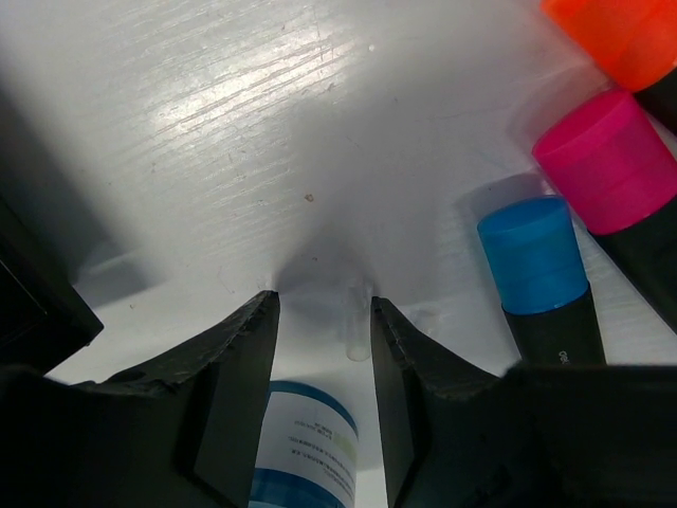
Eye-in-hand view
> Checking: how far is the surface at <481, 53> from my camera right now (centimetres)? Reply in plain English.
Looking through the camera, the surface at <481, 53> is about 11.2 cm away.
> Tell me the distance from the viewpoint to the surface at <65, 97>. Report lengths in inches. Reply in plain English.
The camera is separated from the surface at <65, 97> by 5.1 in.
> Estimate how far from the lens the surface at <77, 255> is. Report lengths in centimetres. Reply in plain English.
Along the camera's viewing axis, the surface at <77, 255> is 15.7 cm out.
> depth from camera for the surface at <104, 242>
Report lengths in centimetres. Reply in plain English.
The surface at <104, 242> has a depth from the camera of 15.3 cm.
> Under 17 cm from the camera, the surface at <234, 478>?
yes
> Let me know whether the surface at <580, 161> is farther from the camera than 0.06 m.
yes
